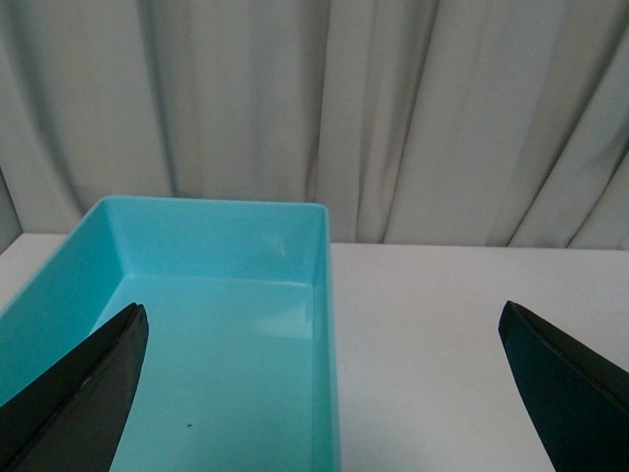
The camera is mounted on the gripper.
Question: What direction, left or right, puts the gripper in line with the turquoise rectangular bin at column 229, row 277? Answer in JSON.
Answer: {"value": "left"}

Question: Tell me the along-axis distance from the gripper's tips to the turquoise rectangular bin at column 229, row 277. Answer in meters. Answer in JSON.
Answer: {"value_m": 0.320}

